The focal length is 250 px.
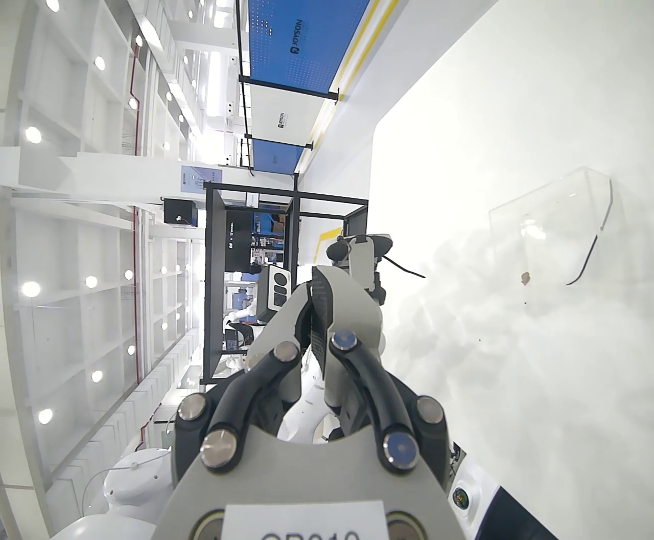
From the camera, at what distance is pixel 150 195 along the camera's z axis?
3.40 meters

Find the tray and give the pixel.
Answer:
[552, 215]

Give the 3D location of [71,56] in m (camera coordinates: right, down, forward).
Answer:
(-2.882, -2.463, 2.497)

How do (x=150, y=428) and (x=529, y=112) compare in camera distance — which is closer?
(x=529, y=112)

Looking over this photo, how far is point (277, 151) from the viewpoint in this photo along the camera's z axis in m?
4.07

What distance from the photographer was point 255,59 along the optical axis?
227.3 cm

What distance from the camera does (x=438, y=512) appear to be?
47 millimetres

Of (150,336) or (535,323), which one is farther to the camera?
(150,336)

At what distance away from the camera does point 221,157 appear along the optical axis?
16.667ft

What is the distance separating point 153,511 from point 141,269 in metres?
4.59

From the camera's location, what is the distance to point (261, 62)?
90.84 inches

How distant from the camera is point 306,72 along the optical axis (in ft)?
7.88

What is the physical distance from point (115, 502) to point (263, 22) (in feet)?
9.24

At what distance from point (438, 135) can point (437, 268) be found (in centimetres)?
23.0

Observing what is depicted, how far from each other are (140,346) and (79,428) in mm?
1383

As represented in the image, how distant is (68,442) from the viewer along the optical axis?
2683 mm

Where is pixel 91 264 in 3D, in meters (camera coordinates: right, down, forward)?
(-3.085, -0.020, 3.239)

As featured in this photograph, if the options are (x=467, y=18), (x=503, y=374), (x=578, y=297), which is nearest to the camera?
(x=578, y=297)
